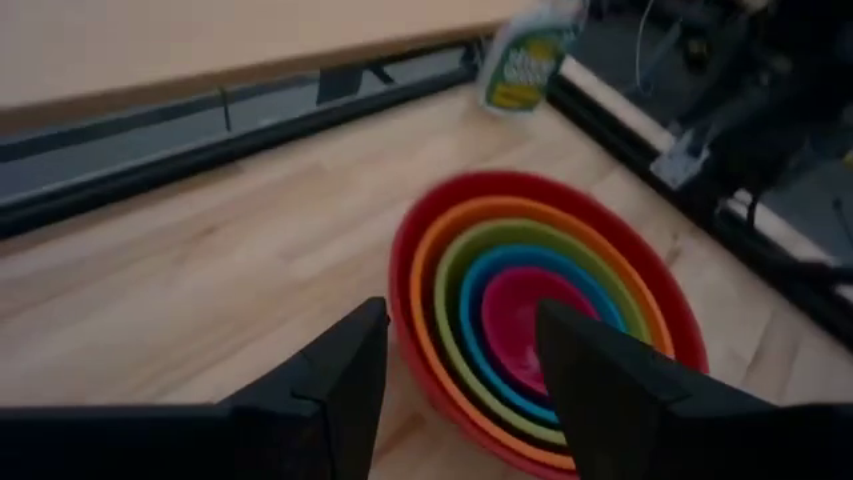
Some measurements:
> Can you tell me whether the green bowl at column 493, row 234 is more than 40 centimeters from the gripper's fingertips in a straight line?
A. No
B. Yes
A.
> In this wrist camera shot, should the red bowl at column 477, row 184 be moved to the right or to the left to line up with the gripper?
A. right
B. left
B.
> Would moving the gripper ahead by 10 centimeters carry its fingertips past the red bowl at column 477, row 184?
A. No
B. Yes
A.
